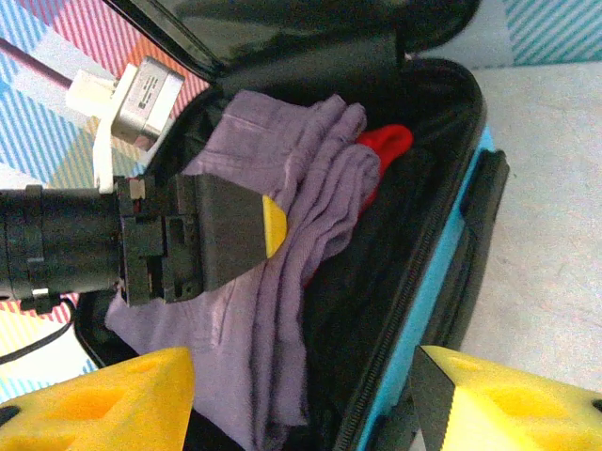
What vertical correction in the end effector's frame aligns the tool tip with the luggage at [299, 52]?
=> Up by 6.8 centimeters.
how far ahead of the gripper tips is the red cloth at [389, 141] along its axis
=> About 21.8 centimeters.
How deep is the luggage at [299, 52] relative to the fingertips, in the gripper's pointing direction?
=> About 28.0 centimeters.
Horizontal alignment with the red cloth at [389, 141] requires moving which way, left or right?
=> Right.
